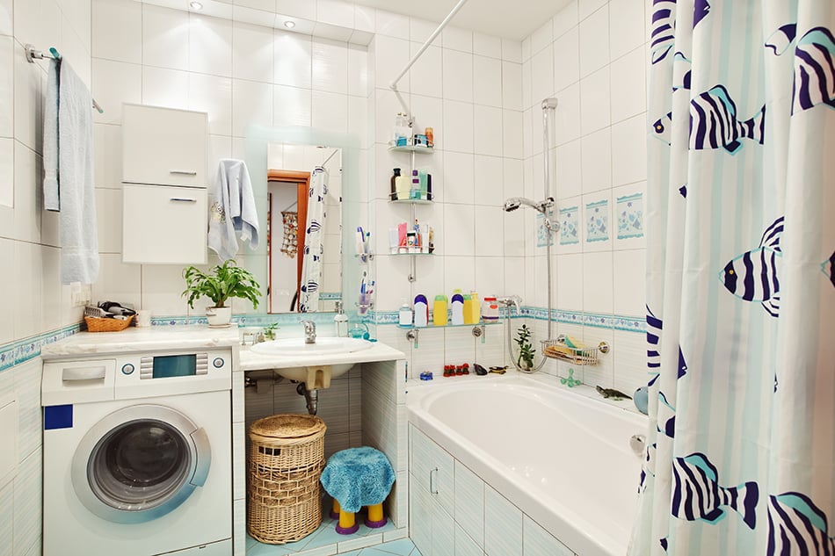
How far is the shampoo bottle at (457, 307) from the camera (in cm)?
267.8
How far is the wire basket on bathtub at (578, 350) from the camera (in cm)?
237.3
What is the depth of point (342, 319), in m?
2.619
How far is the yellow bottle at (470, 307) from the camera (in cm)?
271.7
